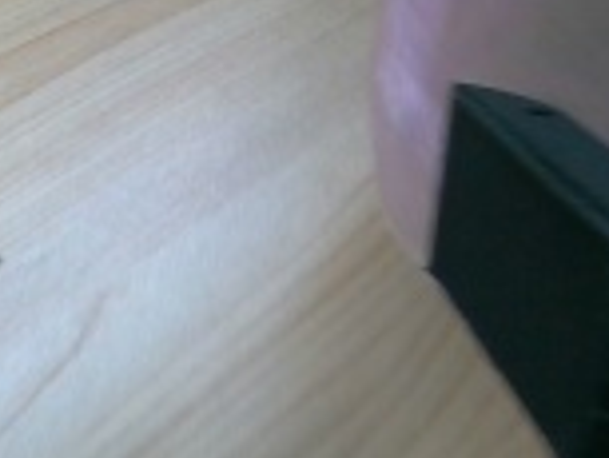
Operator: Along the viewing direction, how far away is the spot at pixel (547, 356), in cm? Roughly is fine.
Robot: 9 centimetres.
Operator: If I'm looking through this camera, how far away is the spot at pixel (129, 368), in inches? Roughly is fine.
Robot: 7 inches.
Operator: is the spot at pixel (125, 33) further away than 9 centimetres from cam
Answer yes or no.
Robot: Yes.
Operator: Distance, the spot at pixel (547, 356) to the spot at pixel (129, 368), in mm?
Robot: 101 millimetres.
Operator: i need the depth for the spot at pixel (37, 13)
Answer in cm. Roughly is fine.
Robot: 22 centimetres.
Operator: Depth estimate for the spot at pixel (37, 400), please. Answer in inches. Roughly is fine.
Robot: 7 inches.
